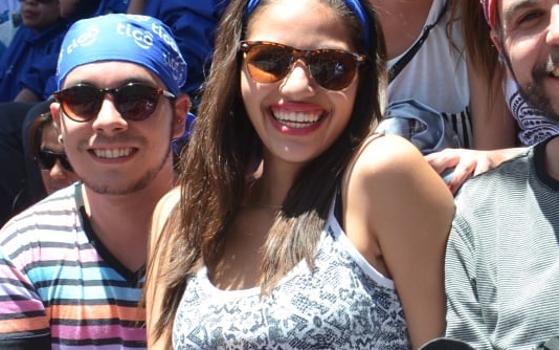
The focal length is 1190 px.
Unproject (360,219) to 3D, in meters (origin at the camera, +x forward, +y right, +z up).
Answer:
(2.41, 0.16, -0.09)

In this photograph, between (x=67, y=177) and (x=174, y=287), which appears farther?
(x=67, y=177)

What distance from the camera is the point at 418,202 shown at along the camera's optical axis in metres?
2.41

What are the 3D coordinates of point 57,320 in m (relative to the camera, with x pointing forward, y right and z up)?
(2.90, -0.54, -0.35)

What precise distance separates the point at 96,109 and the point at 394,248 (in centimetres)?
98

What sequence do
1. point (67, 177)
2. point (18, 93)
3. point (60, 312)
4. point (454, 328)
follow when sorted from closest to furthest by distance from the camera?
1. point (454, 328)
2. point (60, 312)
3. point (67, 177)
4. point (18, 93)

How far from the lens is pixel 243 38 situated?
8.75ft

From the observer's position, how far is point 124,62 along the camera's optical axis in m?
3.02

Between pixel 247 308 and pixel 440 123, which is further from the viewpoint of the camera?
pixel 440 123

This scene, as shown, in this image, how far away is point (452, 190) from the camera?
267cm

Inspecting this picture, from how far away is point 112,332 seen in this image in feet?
9.43

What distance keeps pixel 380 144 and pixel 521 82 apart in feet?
1.07

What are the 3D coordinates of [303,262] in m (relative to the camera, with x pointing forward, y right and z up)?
(2.40, 0.05, -0.17)

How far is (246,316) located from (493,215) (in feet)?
1.73

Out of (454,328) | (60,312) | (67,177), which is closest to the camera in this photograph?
(454,328)

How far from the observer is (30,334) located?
2881 millimetres

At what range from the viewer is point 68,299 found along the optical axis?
2895 mm

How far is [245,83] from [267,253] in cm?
40

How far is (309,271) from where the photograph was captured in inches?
93.6

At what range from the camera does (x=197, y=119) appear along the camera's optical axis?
2.74 m

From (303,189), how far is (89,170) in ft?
2.22

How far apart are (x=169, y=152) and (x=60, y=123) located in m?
0.30

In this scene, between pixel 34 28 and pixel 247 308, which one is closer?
pixel 247 308
